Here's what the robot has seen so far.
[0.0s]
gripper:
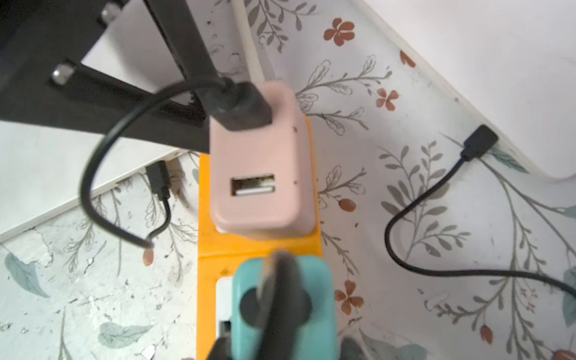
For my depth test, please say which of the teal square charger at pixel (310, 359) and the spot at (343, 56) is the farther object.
spot at (343, 56)
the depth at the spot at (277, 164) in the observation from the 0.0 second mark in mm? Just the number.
105
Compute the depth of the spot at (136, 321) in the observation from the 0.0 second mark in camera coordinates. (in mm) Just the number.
165
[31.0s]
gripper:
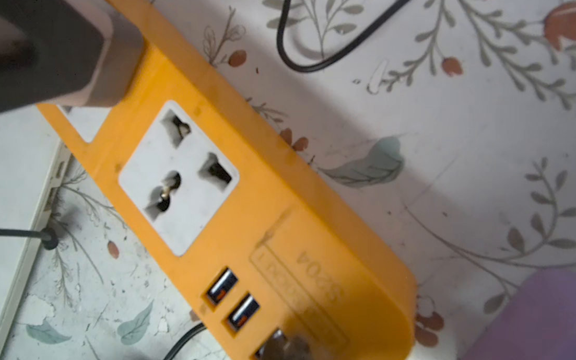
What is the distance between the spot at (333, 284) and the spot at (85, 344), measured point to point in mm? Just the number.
142
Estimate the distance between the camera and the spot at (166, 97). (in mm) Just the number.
109
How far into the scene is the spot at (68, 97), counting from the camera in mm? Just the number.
94
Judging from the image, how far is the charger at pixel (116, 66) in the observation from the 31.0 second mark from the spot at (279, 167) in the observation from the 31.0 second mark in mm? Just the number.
55
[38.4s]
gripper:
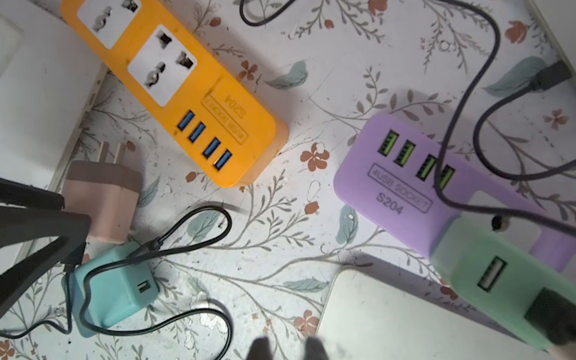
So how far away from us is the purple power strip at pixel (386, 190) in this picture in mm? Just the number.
181
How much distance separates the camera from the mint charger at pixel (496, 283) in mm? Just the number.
130
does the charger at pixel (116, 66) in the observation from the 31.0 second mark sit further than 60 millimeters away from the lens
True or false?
True.
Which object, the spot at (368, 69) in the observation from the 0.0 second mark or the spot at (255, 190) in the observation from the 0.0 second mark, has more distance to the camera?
spot at (368, 69) in the observation from the 0.0 second mark
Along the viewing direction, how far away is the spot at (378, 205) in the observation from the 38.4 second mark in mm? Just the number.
182
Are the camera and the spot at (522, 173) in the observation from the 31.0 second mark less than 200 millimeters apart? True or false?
True.
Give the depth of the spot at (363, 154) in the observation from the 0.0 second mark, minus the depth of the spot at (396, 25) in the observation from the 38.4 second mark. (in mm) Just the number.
-32
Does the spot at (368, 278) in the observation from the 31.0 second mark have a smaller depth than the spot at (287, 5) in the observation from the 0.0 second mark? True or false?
True.
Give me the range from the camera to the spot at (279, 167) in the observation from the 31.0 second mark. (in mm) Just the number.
104
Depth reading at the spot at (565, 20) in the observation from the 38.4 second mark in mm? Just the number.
178
